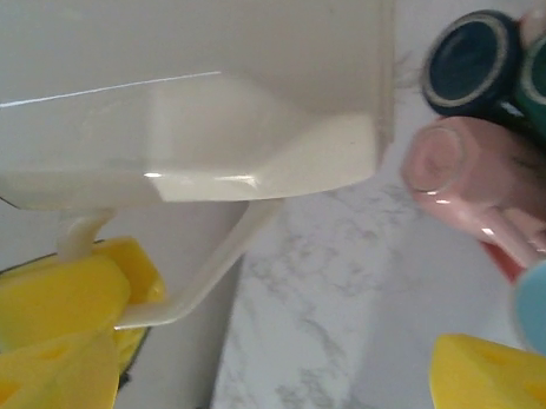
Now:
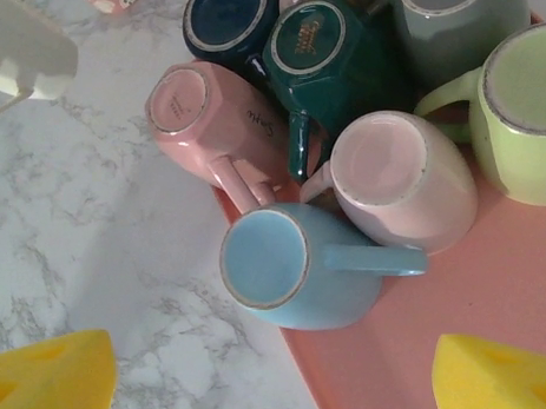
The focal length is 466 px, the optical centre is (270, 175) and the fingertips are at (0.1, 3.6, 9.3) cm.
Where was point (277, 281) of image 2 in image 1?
out of view
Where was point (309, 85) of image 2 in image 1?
out of view
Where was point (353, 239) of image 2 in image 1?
out of view
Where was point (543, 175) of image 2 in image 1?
out of view
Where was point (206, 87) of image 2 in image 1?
[460, 141]
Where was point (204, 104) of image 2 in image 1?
[461, 158]
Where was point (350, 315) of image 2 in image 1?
out of view
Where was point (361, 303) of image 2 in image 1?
out of view
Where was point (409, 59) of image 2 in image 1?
out of view
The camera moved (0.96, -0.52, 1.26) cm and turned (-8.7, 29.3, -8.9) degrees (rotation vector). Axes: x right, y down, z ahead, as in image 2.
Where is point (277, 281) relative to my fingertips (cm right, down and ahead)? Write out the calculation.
Same point in image 1: out of view, so can't triangulate
Depth: about 25.0 cm
Right of the camera = (x - centre x) * depth / focal length = (277 - 270) * 25.0 / 466 = 0.4 cm
Down from the camera = (y - centre y) * depth / focal length = (281 - 175) * 25.0 / 466 = 5.7 cm
From the fingertips = (right, down, depth) - fingertips = (0.4, 5.7, 25.0) - (0.1, 3.6, 9.3) = (0.3, 2.1, 15.7) cm
Would the fingertips close on that exact spot? no
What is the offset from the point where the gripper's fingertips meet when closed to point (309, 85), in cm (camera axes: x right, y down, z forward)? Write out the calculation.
Same point in image 1: out of view, so can't triangulate
Depth: about 26.6 cm
Right of the camera = (x - centre x) * depth / focal length = (309 - 270) * 26.6 / 466 = 2.2 cm
Down from the camera = (y - centre y) * depth / focal length = (85 - 175) * 26.6 / 466 = -5.1 cm
From the fingertips = (right, down, depth) - fingertips = (2.2, -5.1, 26.6) - (0.1, 3.6, 9.3) = (2.1, -8.7, 17.3) cm
Would the fingertips close on that exact spot? no
